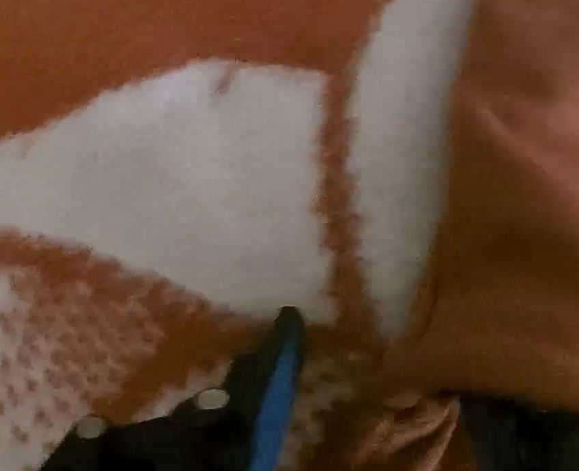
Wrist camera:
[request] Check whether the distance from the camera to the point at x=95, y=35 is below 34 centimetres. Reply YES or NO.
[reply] YES
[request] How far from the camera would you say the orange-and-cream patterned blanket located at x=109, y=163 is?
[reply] 13.9 centimetres
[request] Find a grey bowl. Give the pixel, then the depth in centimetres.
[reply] No grey bowl in this image
